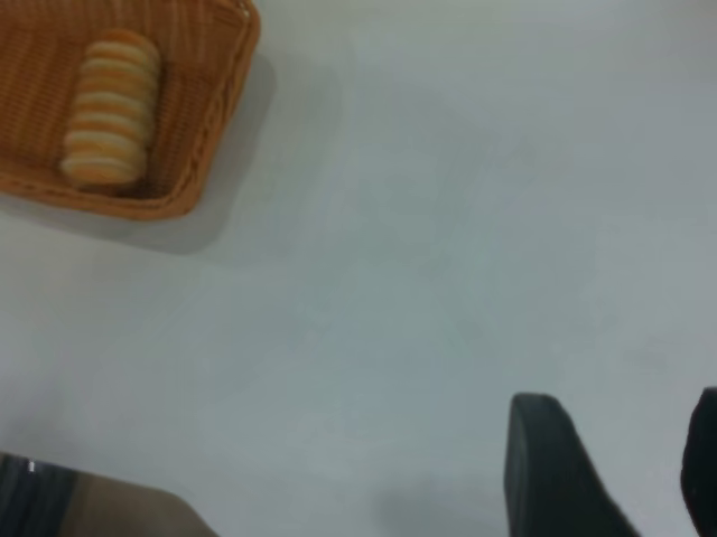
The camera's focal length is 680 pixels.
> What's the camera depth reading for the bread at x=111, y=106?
0.549 m
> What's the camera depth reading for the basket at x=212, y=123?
0.507 m
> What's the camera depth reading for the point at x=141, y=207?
0.487 m
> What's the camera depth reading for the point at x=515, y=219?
0.588 m
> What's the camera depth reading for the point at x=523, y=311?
0.566 m
